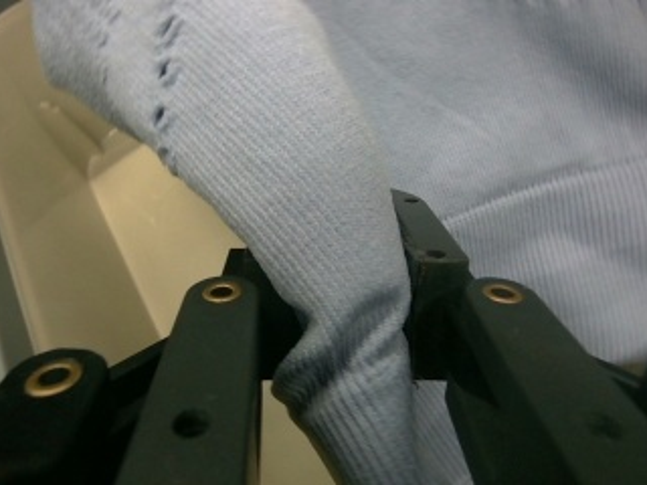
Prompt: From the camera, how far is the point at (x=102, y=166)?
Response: ~23.2 cm.

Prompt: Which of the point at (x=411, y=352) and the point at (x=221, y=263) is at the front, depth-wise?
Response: The point at (x=411, y=352).

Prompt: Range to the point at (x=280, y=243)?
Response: ~7.9 cm.

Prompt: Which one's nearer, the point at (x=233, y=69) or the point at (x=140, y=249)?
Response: The point at (x=233, y=69).

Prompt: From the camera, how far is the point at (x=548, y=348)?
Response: ~6.3 cm.

